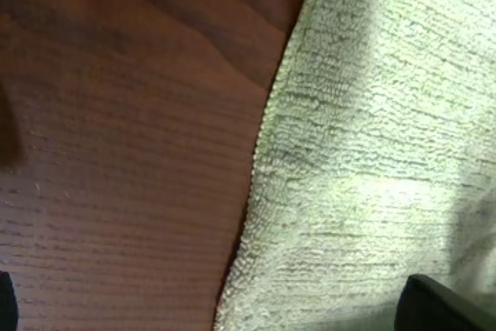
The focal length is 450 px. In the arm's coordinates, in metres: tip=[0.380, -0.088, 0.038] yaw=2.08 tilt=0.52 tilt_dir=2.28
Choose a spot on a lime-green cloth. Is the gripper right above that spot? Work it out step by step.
Lime-green cloth: at (448, 144)
Going straight down, the gripper lands at: (116, 198)
Error right in the image ≈ 0.161 m
Error up in the image ≈ -0.010 m (measured in the arm's xy plane; from this camera angle, the point appears above the landing spot)
Image right, in the arm's axes = (cos(yaw), sin(yaw)) = (cos(2.08), sin(2.08)) = (-0.487, 0.873)
Image up, in the arm's axes = (-sin(yaw), cos(yaw)) = (-0.873, -0.487)
Move = error right × image right + error up × image up = 0.161 × (-0.487, 0.873) + (-0.010) × (-0.873, -0.487) = (-0.070, 0.145) m
Goal = tip + move = (0.380, -0.088) + (-0.070, 0.145) = (0.310, 0.057) m
Distance to move = √((-0.070)² + 0.145²) = 0.161 m
Lined up (within 0.02 m)? 0.161 ≥ 0.02, so no
